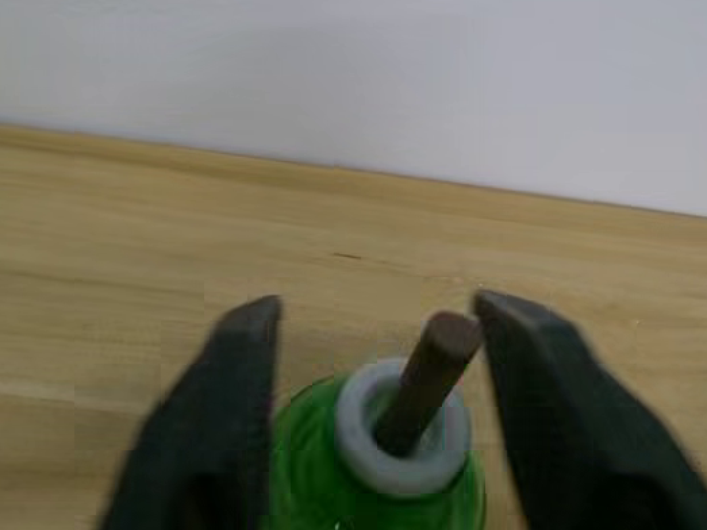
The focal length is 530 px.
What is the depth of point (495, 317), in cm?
8.8
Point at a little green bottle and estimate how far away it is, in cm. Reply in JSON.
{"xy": [376, 498], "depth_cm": 8.0}
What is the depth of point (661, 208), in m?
0.30
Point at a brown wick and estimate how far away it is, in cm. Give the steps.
Pixel: (425, 377)
Edges: (380, 448), (465, 316)
Size in pixels = √((465 - 380)² + (448 - 316)²) = 157 px
Actual size ≈ 2.4 cm
Depth = focal length · actual size / size in pixels = 530 · 2.4 / 157 = 8.1 cm
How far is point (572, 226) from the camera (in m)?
0.26
